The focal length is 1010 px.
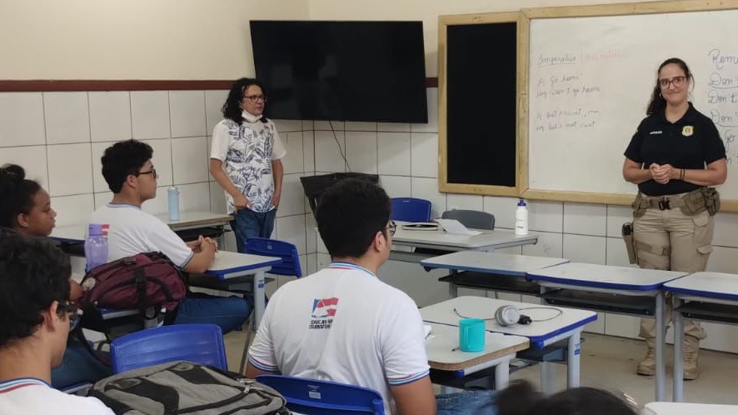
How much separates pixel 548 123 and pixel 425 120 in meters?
0.90

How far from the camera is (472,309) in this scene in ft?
12.5

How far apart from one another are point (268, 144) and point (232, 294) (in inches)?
75.0

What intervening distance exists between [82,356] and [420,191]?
143 inches

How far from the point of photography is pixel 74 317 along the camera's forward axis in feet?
11.7

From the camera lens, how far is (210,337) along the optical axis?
3167mm

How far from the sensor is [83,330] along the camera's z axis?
4.23 m

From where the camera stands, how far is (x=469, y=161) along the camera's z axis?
686 cm

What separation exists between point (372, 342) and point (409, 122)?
14.8 ft

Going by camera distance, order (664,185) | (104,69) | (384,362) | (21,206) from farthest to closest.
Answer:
(104,69), (664,185), (21,206), (384,362)

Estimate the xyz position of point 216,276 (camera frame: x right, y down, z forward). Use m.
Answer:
(-0.69, 0.31, 4.61)

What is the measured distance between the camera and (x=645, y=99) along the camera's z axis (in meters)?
5.95

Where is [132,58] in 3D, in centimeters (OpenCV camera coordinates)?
(-148, -93, 647)

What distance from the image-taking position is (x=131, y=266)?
159 inches

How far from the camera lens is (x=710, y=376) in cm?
534

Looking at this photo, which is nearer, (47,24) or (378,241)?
(378,241)

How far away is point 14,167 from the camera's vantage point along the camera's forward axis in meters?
4.60

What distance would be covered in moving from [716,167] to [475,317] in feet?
6.73

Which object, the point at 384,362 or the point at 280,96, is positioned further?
the point at 280,96

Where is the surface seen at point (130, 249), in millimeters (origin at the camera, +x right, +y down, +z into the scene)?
(-1020, 182, 4380)

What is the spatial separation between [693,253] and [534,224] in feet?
4.88

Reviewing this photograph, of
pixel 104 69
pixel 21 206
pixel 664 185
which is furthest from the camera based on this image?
pixel 104 69

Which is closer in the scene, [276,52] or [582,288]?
[582,288]
